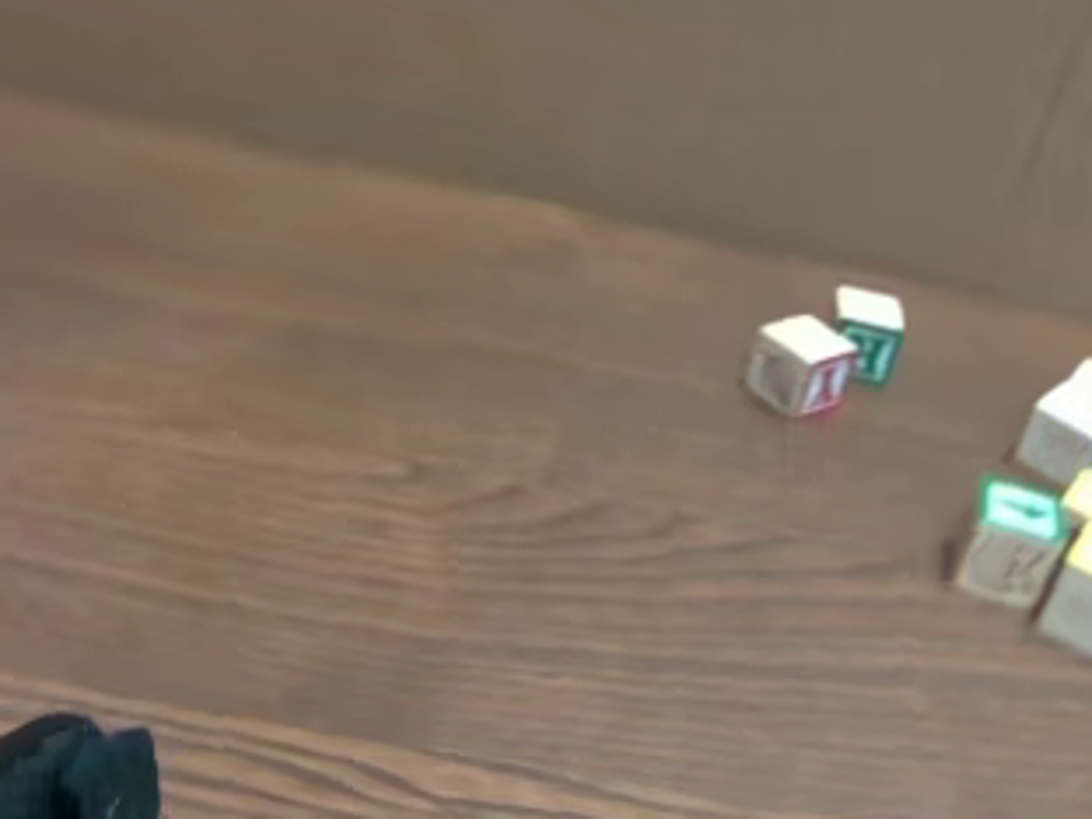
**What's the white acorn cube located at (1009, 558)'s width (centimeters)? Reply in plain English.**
The breadth of the white acorn cube located at (1009, 558) is about 2.9 cm.

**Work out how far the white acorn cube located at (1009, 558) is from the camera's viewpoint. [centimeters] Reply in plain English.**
Looking through the camera, the white acorn cube located at (1009, 558) is about 38.9 cm away.

